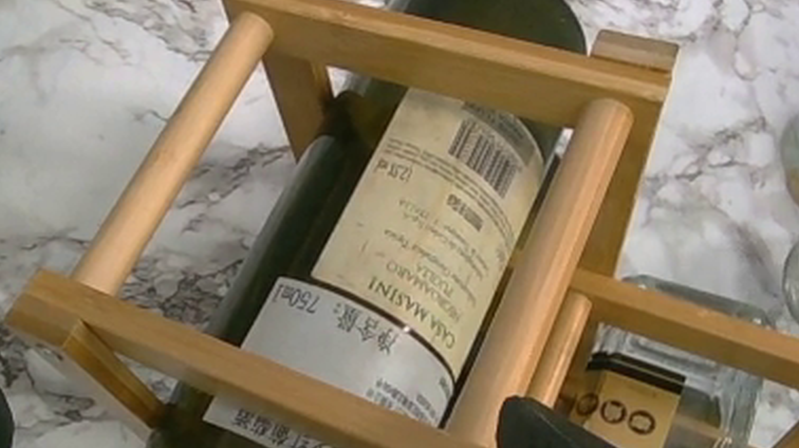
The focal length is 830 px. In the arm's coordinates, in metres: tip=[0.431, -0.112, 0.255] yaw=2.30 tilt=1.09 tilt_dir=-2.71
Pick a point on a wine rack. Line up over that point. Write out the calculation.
Wine rack: pixel (605, 94)
Where the gripper would land: (6, 423)
Error right in the image: about 0.096 m
Error up in the image: about 0.079 m
Image right, in the arm's axes = (cos(yaw), sin(yaw)) = (cos(2.30), sin(2.30)) = (-0.666, 0.746)
Image up, in the arm's axes = (-sin(yaw), cos(yaw)) = (-0.746, -0.666)
Move = error right * image right + error up * image up = 0.096 * (-0.666, 0.746) + 0.079 * (-0.746, -0.666) = (-0.123, 0.019) m
New position = tip + move = (0.431, -0.112) + (-0.123, 0.019) = (0.308, -0.093) m
Length of the move = sqrt((-0.123)^2 + 0.019^2) = 0.124 m
Already lined up (within 0.02 m)? 0.124 >= 0.02, so no
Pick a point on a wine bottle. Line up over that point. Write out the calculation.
Wine bottle: pixel (375, 267)
Where the gripper would land: (6, 423)
Error right in the image: about 0.060 m
Error up in the image: about 0.040 m
Image right, in the arm's axes = (cos(yaw), sin(yaw)) = (cos(2.30), sin(2.30)) = (-0.666, 0.746)
Image up, in the arm's axes = (-sin(yaw), cos(yaw)) = (-0.746, -0.666)
Move = error right * image right + error up * image up = 0.060 * (-0.666, 0.746) + 0.040 * (-0.746, -0.666) = (-0.070, 0.018) m
New position = tip + move = (0.431, -0.112) + (-0.070, 0.018) = (0.361, -0.094) m
Length of the move = sqrt((-0.070)^2 + 0.018^2) = 0.072 m
Already lined up (within 0.02 m)? 0.072 >= 0.02, so no
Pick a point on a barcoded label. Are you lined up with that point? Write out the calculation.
Barcoded label: pixel (309, 330)
Where the gripper would land: (6, 423)
Error right in the image: about 0.042 m
Error up in the image: about 0.023 m
Image right, in the arm's axes = (cos(yaw), sin(yaw)) = (cos(2.30), sin(2.30)) = (-0.666, 0.746)
Image up, in the arm's axes = (-sin(yaw), cos(yaw)) = (-0.746, -0.666)
Move = error right * image right + error up * image up = 0.042 * (-0.666, 0.746) + 0.023 * (-0.746, -0.666) = (-0.045, 0.016) m
New position = tip + move = (0.431, -0.112) + (-0.045, 0.016) = (0.386, -0.096) m
Length of the move = sqrt((-0.045)^2 + 0.016^2) = 0.048 m
Lined up (within 0.02 m)? 0.048 >= 0.02, so no
